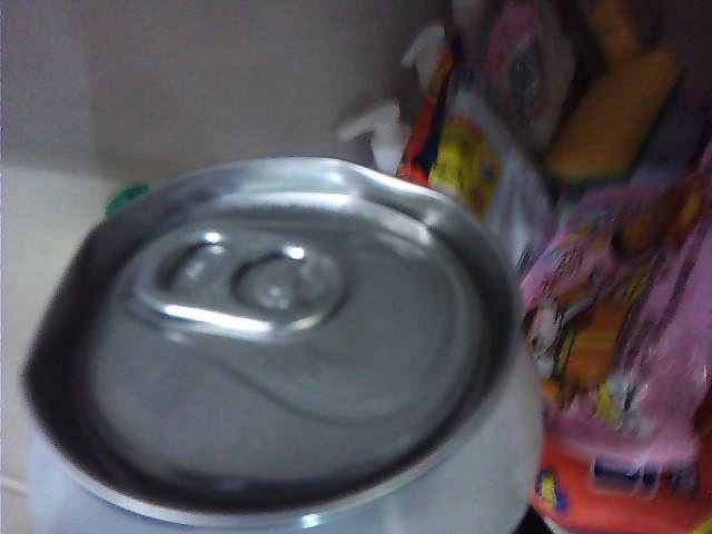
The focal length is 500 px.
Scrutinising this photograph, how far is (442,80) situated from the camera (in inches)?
13.14

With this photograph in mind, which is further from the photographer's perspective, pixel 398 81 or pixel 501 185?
pixel 398 81

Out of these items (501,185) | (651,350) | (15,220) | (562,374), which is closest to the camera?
(15,220)

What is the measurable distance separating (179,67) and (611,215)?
25.9 cm

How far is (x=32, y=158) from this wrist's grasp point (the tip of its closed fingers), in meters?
0.158

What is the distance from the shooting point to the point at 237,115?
0.866 feet

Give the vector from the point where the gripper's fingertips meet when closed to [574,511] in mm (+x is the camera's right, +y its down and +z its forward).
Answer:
(112, 83, 152)

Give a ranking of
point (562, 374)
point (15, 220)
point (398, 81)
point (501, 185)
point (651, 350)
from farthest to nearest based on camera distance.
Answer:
1. point (398, 81)
2. point (501, 185)
3. point (562, 374)
4. point (651, 350)
5. point (15, 220)

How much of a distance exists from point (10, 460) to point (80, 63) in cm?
15.1

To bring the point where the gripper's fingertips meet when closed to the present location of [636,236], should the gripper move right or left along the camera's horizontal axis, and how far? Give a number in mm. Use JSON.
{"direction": "right", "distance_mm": 150}

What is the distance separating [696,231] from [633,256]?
2.9cm

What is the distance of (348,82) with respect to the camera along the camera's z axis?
0.340m

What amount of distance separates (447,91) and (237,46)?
0.439 feet

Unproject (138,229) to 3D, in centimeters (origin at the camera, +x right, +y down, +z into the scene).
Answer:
(-6.3, -1.0, 14.2)

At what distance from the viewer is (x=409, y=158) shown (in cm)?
29.5

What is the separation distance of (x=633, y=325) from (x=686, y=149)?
199 millimetres

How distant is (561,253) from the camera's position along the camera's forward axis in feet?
1.049

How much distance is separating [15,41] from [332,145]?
0.185m

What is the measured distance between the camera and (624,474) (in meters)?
0.225

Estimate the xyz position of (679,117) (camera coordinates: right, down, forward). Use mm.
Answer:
(231, -108, 370)

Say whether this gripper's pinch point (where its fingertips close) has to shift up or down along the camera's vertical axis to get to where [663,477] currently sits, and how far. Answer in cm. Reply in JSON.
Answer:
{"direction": "down", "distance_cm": 5.2}

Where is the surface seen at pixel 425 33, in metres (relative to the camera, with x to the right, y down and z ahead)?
(0.045, -0.166, 0.365)

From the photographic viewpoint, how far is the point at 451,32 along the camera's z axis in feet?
1.202

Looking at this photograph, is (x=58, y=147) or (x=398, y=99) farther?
(x=398, y=99)

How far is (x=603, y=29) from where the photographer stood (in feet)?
1.358

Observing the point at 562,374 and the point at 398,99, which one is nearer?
the point at 562,374

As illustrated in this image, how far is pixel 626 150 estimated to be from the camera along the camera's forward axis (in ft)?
1.203
